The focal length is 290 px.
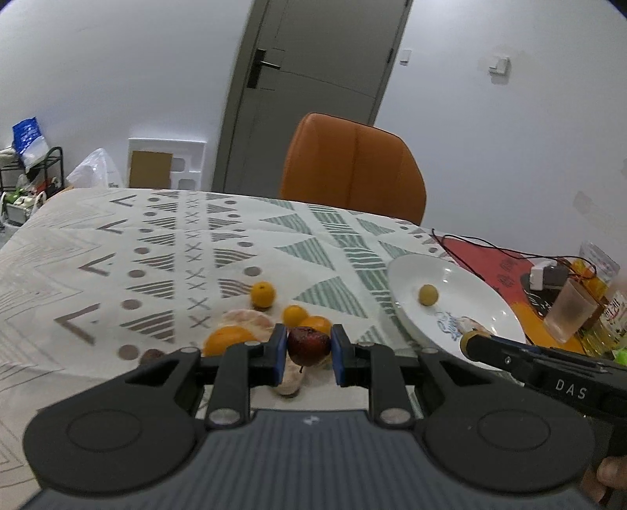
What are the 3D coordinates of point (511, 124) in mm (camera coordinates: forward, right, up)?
(785, 726, 497)

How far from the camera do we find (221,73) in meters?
1.27

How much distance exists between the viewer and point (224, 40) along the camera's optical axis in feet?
3.79

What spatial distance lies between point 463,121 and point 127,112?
5.528 feet

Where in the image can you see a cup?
(568, 314)

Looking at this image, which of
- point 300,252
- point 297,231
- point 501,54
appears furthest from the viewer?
point 501,54

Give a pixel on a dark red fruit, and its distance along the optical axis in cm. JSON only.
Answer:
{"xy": [308, 345], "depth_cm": 12.9}

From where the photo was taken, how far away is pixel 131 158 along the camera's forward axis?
1.32 metres

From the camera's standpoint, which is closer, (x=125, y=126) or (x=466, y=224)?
(x=466, y=224)

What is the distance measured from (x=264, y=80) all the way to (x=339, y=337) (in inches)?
63.77

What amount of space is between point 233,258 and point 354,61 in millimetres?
1626

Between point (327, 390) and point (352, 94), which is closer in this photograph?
point (327, 390)

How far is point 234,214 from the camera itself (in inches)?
16.61

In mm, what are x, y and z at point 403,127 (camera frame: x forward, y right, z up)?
(1395, 499, 722)

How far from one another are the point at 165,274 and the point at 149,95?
1490 millimetres

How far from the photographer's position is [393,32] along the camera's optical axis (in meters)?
1.32

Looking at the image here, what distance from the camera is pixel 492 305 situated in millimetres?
353

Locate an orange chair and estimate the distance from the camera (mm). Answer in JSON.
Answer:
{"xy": [353, 168], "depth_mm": 804}

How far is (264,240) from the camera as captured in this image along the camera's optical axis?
1.215 feet

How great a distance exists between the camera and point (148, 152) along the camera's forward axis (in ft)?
4.40

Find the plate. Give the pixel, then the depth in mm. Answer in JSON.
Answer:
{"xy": [463, 282], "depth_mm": 383}
